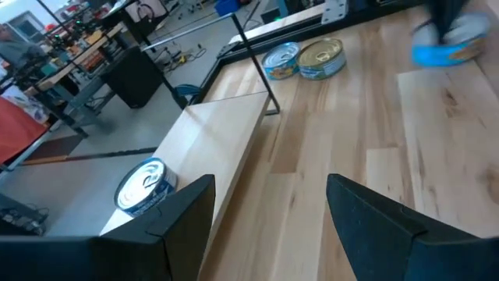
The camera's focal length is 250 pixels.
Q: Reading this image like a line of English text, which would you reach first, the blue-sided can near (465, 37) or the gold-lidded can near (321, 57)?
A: The gold-lidded can.
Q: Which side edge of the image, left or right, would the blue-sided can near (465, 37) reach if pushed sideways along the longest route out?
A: Left.
